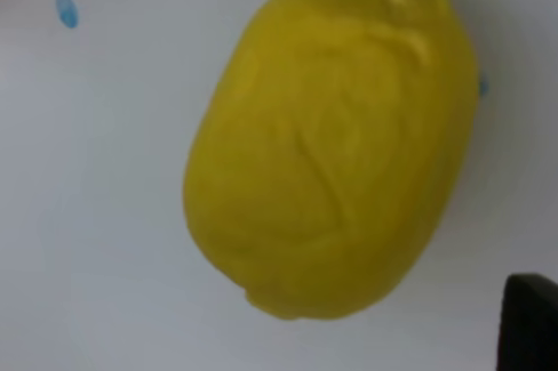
**Question:** From the wrist cam's point of view, where is the lemon at (332, 138) relative to the gripper's aim, horizontally and vertically? I need it in centimetres. Leave out the unit. Use signs: + is right and down.
**Answer:** (+2.0, -1.9)

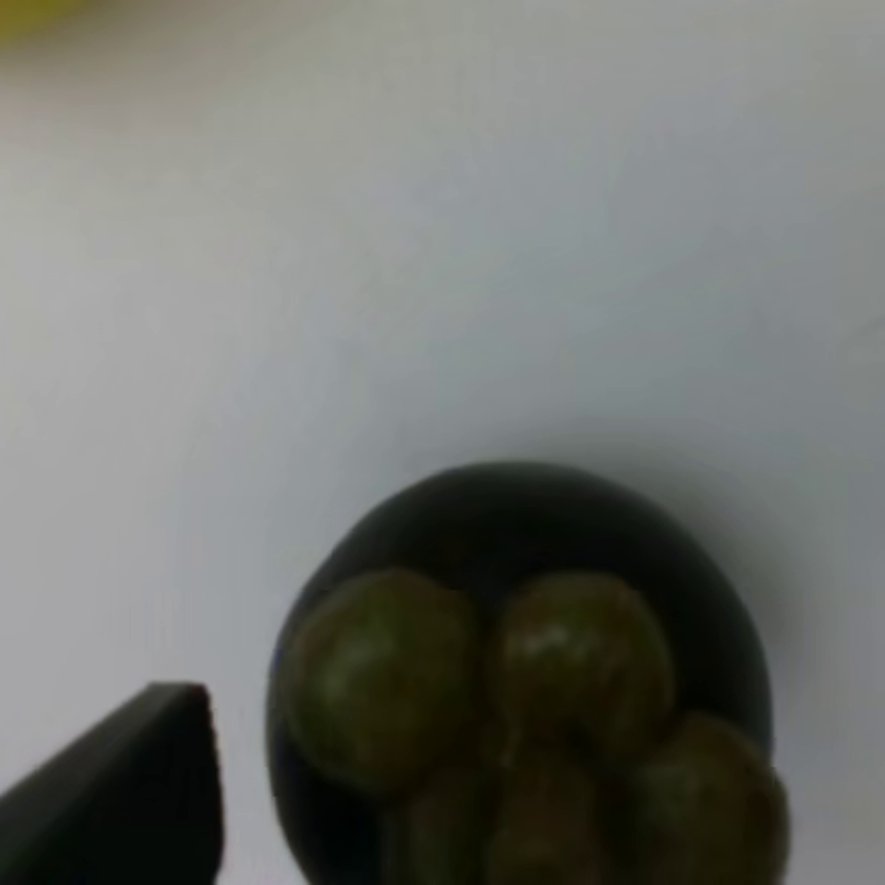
**Question:** From the wrist cam's point of view, where is the mangosteen at (522, 684) relative to the gripper's aim, horizontally and vertically? I need it in centimetres. Leave out the unit. Count right and down as positive.
**Answer:** (-0.9, -0.6)

